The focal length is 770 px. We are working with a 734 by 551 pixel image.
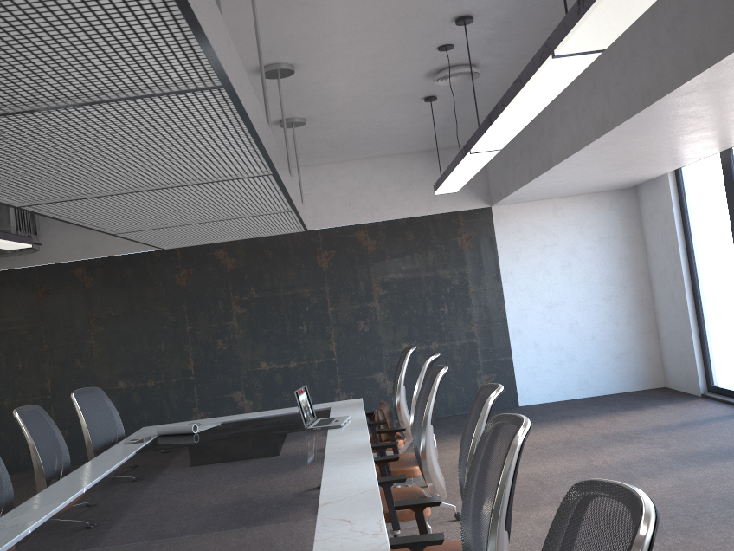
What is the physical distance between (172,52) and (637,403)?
8037mm

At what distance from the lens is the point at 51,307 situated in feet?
31.4

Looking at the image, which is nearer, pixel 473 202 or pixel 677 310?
pixel 677 310

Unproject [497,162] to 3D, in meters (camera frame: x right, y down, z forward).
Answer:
(1.54, -1.34, 9.12)

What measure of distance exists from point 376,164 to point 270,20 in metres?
5.17

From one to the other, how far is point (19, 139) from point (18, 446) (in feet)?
26.1

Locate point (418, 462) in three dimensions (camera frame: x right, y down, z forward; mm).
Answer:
(301, 1093, 4520)

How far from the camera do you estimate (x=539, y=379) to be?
383 inches

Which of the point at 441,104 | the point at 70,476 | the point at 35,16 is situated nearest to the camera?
the point at 35,16

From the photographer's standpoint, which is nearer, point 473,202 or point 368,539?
point 368,539

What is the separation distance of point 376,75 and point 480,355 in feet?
15.2

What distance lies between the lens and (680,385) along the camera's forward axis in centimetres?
931

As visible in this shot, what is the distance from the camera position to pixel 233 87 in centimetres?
233

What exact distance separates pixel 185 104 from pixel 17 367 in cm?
816

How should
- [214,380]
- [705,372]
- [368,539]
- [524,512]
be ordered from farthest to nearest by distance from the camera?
[214,380]
[705,372]
[524,512]
[368,539]

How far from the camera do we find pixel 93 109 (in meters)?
2.43

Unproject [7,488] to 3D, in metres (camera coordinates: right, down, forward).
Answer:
(-2.12, 1.25, 4.49)

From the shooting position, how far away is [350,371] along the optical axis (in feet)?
31.7

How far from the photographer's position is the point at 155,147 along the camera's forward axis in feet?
10.1

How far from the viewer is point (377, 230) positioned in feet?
31.9

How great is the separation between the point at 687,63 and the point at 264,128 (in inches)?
94.0

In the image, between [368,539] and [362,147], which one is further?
[362,147]

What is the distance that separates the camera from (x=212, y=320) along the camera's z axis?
31.6 feet
